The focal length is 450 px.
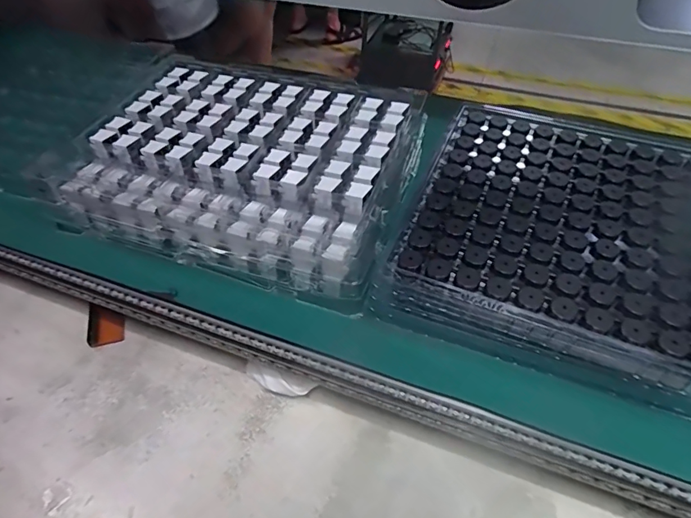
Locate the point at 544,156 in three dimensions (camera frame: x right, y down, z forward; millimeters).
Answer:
(214, -111, 491)

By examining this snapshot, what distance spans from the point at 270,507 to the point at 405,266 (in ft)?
0.874

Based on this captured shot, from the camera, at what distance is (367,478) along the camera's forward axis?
0.442m

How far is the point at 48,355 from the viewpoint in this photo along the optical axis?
20.52 inches

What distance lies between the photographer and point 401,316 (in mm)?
413

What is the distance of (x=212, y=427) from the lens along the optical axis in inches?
18.56

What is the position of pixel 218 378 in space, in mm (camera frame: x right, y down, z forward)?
(-147, 139, 510)

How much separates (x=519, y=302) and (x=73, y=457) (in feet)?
1.516

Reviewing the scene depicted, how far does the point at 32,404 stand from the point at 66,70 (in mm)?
569

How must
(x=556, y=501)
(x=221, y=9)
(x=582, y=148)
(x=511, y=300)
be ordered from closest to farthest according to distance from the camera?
(x=511, y=300), (x=556, y=501), (x=582, y=148), (x=221, y=9)

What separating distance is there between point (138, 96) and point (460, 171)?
0.404 meters

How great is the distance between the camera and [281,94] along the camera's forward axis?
57.0cm

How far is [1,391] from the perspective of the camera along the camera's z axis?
1.632ft

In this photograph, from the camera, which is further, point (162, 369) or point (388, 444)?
point (162, 369)

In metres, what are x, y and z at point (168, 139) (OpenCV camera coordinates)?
(-0.203, -0.137, 0.501)

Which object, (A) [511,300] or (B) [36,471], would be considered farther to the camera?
(B) [36,471]

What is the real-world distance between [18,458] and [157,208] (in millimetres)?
295

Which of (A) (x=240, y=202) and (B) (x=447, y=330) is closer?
(B) (x=447, y=330)

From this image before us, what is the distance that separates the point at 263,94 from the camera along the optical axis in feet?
1.877

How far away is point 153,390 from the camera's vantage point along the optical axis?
19.60 inches

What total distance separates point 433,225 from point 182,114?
1.106ft

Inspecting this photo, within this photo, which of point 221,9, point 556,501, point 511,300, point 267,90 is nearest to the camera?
point 511,300

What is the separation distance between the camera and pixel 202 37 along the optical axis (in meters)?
1.204
